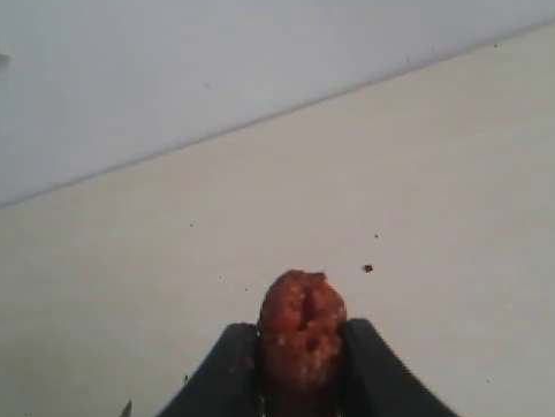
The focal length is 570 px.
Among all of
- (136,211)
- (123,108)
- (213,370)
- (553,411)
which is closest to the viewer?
(213,370)

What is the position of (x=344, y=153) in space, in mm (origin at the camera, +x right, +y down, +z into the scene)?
(39, -32, 330)

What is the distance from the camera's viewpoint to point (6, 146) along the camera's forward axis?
15.99 inches

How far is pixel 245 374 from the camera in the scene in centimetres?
9.5

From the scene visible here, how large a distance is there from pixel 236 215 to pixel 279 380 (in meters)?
0.256

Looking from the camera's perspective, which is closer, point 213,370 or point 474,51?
point 213,370

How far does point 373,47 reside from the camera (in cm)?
31.1

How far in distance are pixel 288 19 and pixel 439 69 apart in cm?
9.1

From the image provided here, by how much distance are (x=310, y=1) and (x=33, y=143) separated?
0.229m

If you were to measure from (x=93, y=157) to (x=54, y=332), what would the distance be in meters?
0.127

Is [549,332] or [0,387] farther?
[0,387]

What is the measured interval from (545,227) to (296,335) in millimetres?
190

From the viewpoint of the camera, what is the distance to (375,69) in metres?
0.328

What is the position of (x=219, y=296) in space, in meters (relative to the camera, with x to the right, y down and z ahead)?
(-0.035, 0.052, 0.338)

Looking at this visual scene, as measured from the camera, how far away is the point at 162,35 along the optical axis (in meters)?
0.303

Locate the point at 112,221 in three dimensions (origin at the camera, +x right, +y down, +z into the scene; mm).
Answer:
(-120, 10, 416)

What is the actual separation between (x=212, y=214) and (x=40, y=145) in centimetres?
13.8

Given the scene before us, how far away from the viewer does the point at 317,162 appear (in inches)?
13.31

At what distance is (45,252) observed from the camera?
0.442m

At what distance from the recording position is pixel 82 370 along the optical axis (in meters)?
0.372

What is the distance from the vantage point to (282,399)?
10.4 cm

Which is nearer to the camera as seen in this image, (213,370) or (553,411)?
(213,370)

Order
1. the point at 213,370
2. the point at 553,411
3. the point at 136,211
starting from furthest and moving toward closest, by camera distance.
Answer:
the point at 136,211 → the point at 553,411 → the point at 213,370
